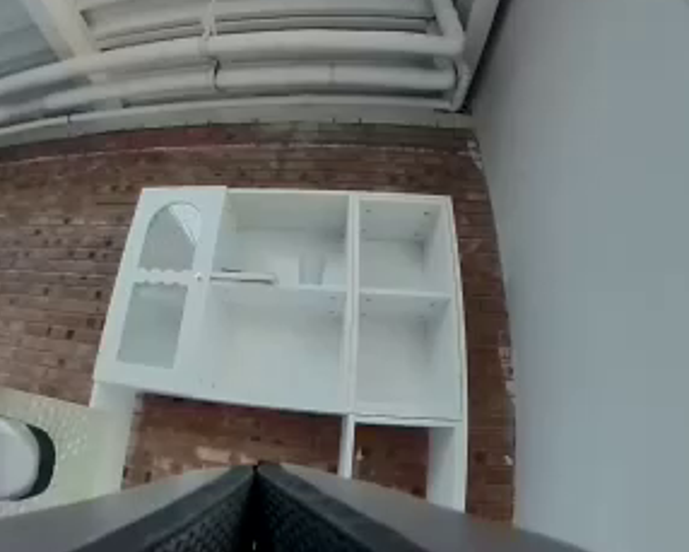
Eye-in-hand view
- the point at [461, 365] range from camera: 931 mm
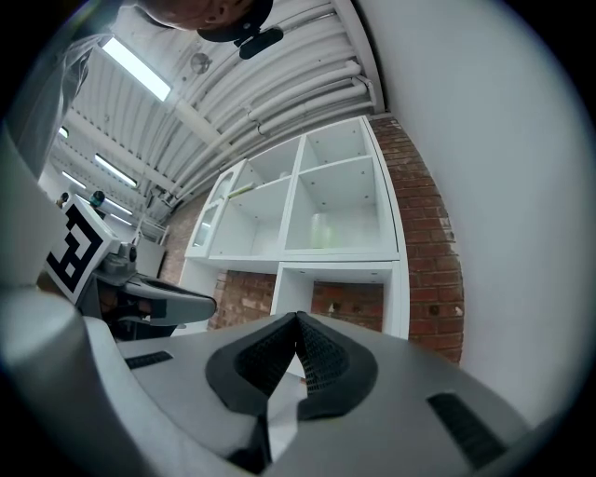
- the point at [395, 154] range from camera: 674 mm
